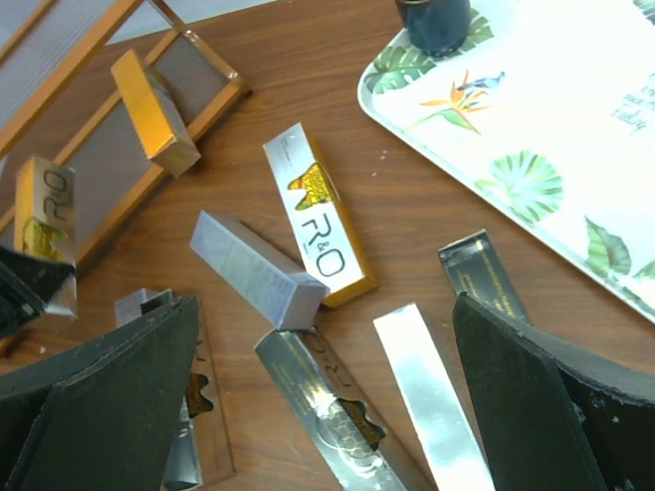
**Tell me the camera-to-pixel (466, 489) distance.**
Estimated at 30.2 cm.

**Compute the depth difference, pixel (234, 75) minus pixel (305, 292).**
Around 15.8 cm, I think.

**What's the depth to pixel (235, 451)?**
About 42.6 cm.

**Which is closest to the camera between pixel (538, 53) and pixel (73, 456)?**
Looks like pixel (73, 456).

